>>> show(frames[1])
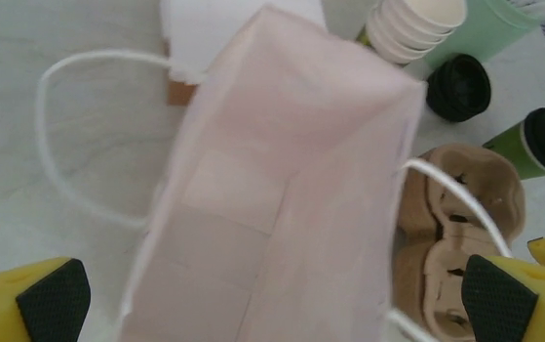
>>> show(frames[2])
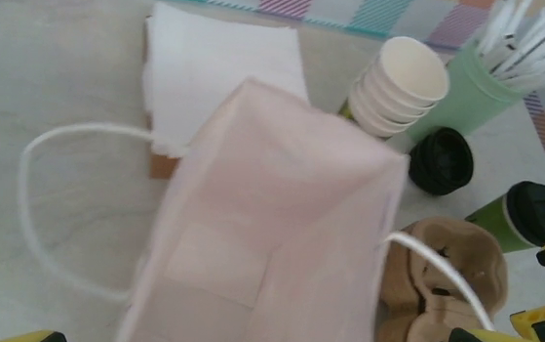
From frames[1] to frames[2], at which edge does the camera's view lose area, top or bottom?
bottom
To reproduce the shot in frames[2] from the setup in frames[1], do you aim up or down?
up
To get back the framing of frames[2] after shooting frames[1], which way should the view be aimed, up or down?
up
